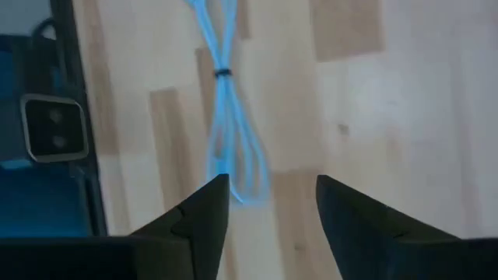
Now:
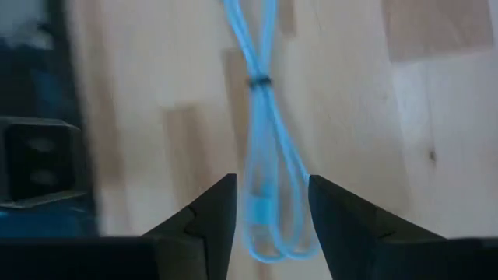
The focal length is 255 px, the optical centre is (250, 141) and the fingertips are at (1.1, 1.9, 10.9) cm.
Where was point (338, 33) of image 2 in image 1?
[280, 37]
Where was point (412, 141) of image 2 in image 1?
[329, 120]
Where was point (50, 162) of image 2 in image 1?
[62, 131]
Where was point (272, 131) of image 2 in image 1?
[231, 111]
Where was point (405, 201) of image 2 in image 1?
[322, 161]
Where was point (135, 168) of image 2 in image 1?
[126, 140]
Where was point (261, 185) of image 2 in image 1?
[222, 150]
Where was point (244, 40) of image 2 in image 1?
[211, 40]
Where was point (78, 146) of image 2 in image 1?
[84, 121]
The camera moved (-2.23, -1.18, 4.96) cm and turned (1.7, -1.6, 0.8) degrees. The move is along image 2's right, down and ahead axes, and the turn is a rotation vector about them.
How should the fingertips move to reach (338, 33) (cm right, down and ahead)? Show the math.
In image 1: (280, 37)
Lens distortion: small
Corrected for the turn = (280, 37) rotated by (-1.7, 1.6, -0.8) degrees = (285, 45)
Disparity in x = 285 - 338 = -53 px
Pixels from centre = 285 - 250 = 35 px
Depth = (focal length * move right - pixels from centre * move ahead) / disparity = (255 * (-2.23) - 35 * 4.96) / (-53) = (-568.65 - 173.6) / (-53) = -742.25 / (-53) = 14.0 cm
Right of the camera = (x - centre x) * depth / focal length = (338 - 250) * 14.0 / 255 = 4.8 cm
Down from the camera = (y - centre y) * depth / focal length = (33 - 141) * 14.0 / 255 = -5.9 cm
Offset = (right, down, depth) - fingertips = (4.8, -5.9, 14.0) - (1.1, 1.9, 10.9) = (3.7, -7.8, 3.1) cm
If I closed now, would that point be between the fingertips? no
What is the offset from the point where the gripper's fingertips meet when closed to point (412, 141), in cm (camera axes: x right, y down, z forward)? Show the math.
In image 1: (329, 120)
Lens distortion: small
Corrected for the turn = (329, 120) rotated by (-1.7, 1.6, -0.8) degrees = (336, 126)
Disparity in x = 336 - 412 = -76 px
Pixels from centre = 336 - 250 = 86 px
Depth = (focal length * move right - pixels from centre * move ahead) / disparity = (255 * (-2.23) - 86 * 4.96) / (-76) = (-568.65 - 426.56) / (-76) = -995.21 / (-76) = 13.1 cm
Right of the camera = (x - centre x) * depth / focal length = (412 - 250) * 13.1 / 255 = 8.3 cm
Down from the camera = (y - centre y) * depth / focal length = (141 - 141) * 13.1 / 255 = 0.0 cm
Offset = (right, down, depth) - fingertips = (8.3, 0.0, 13.1) - (1.1, 1.9, 10.9) = (7.2, -1.9, 2.2) cm
If I closed now, would that point be between the fingertips? no
